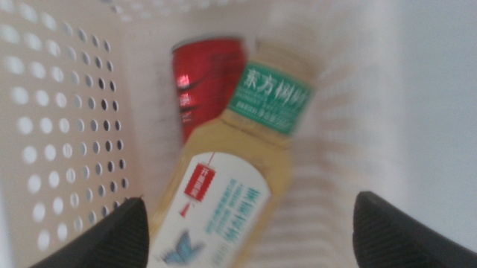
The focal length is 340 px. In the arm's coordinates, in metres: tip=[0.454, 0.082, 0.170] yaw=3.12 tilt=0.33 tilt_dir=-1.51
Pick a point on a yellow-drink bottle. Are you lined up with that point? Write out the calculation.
Yellow-drink bottle: at (232, 185)
Spot straight below the gripper: (249, 186)
Gap right in the image ≈ -0.010 m
Gap up in the image ≈ 0.000 m
Image right, in the arm's axes = (cos(yaw), sin(yaw)) = (cos(3.12), sin(3.12)) = (-1.000, 0.022)
Image up, in the arm's axes = (-sin(yaw), cos(yaw)) = (-0.022, -1.000)
Move = gap right · image right + gap up · image up = -0.010 · (-1.000, 0.022) + 0.000 · (-0.022, -1.000) = (0.010, 0.000) m
Goal = tip + move = (0.454, 0.082) + (0.010, 0.000) = (0.464, 0.082) m
Distance to move = √(0.010² + 0.000²) = 0.010 m
Lined up (within 0.02 m)? 0.010 < 0.02, so yes
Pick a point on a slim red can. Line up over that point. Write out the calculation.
Slim red can: at (201, 82)
Spot straight below the gripper: (249, 186)
Gap right in the image ≈ -0.032 m
Gap up in the image ≈ 0.064 m
Image right, in the arm's axes = (cos(yaw), sin(yaw)) = (cos(3.12), sin(3.12)) = (-1.000, 0.022)
Image up, in the arm's axes = (-sin(yaw), cos(yaw)) = (-0.022, -1.000)
Move = gap right · image right + gap up · image up = -0.032 · (-1.000, 0.022) + 0.064 · (-0.022, -1.000) = (0.031, -0.065) m
Goal = tip + move = (0.454, 0.082) + (0.031, -0.065) = (0.485, 0.017) m
Distance to move = √(0.031² + (-0.065)²) = 0.072 m
Lined up already (within 0.02 m)? 0.072 ≥ 0.02, so no
